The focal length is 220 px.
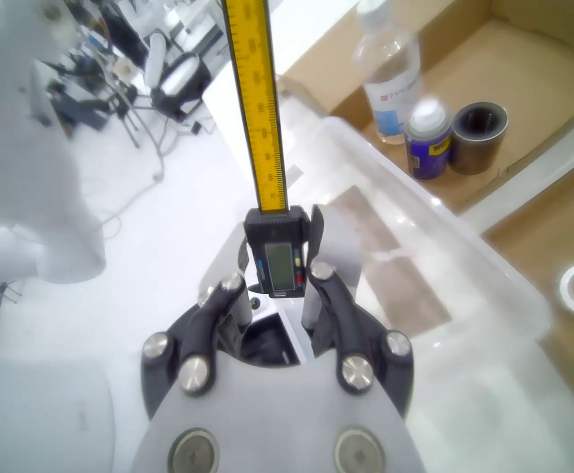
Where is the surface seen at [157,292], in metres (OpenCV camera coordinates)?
(-1.017, 0.521, 1.759)

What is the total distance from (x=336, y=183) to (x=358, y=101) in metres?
0.131

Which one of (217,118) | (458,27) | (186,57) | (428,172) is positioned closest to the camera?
(428,172)

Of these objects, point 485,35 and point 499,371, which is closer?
point 499,371

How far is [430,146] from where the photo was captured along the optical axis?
21.6 centimetres

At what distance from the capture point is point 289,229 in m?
0.114

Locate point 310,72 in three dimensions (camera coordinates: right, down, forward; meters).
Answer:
(0.063, -0.333, 0.444)

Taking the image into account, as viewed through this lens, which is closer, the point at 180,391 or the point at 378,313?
the point at 180,391

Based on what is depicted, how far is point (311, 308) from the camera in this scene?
0.297 ft

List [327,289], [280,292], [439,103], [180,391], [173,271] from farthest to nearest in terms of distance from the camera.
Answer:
1. [173,271]
2. [439,103]
3. [280,292]
4. [327,289]
5. [180,391]

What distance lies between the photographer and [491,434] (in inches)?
7.21

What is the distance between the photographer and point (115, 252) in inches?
87.62

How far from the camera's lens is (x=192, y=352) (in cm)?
6.3

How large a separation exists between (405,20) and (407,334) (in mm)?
459

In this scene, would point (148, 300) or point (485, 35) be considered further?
point (148, 300)

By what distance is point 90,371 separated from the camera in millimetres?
324

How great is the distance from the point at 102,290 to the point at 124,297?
0.343 metres

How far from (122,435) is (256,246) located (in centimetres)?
38.9

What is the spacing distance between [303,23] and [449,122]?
0.554 m

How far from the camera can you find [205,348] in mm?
64

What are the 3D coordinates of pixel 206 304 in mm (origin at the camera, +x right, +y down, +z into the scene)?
(-28, 28, 81)

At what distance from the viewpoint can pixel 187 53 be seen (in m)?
2.137

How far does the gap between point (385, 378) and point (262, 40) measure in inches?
4.85
